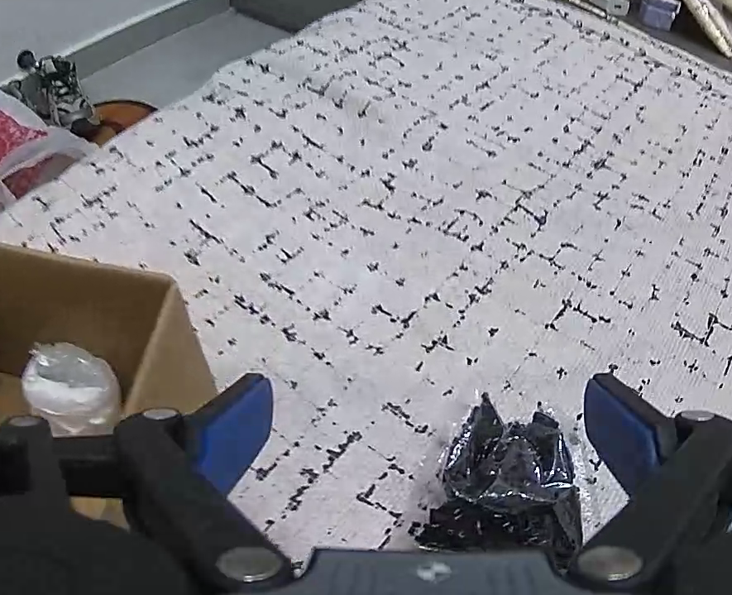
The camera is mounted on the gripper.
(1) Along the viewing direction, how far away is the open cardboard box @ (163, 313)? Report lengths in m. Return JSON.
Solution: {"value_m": 0.192}
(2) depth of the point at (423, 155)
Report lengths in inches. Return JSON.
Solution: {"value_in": 15.6}
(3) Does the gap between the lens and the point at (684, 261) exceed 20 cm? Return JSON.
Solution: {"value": true}
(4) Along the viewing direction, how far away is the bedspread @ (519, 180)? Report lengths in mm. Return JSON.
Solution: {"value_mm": 381}
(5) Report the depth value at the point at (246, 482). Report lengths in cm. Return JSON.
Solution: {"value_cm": 25.4}
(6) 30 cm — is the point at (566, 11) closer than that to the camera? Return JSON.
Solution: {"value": false}
